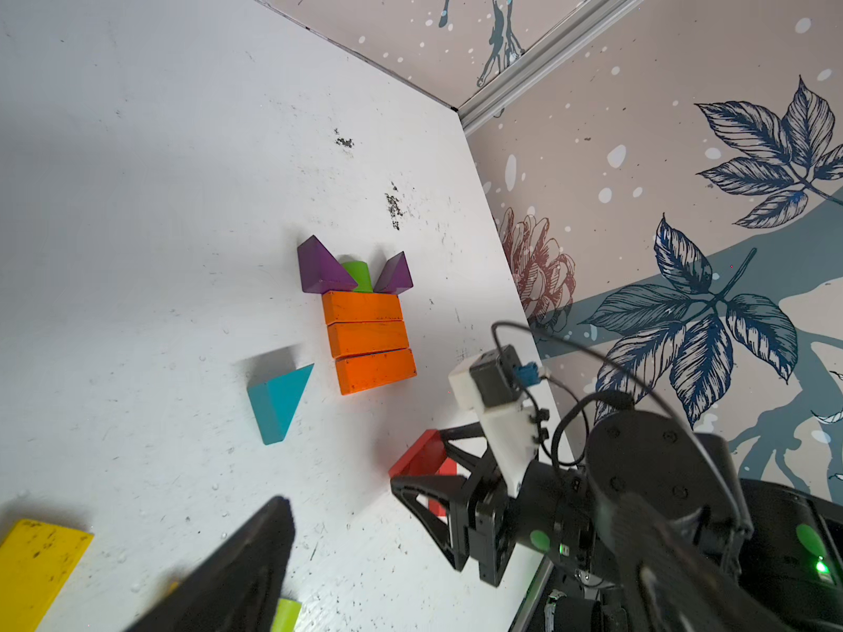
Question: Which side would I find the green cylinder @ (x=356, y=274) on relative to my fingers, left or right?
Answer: Left.

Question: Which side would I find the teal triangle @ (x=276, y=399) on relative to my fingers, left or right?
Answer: Left.

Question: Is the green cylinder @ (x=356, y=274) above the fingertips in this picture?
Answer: Yes.

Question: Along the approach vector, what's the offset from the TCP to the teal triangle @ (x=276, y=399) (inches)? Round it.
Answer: 5 in.

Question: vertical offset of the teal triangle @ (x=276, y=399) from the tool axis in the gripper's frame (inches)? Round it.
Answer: For the arm to point straight at the teal triangle @ (x=276, y=399), its up/down shift in the gripper's own frame is 3 in down.

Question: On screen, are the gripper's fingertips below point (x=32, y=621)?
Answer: No.

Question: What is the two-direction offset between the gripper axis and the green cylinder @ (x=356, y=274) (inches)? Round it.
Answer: Go 4 in to the left and 2 in down.

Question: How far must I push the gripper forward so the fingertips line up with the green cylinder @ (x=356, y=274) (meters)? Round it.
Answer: 0.28 m in the pointing direction.

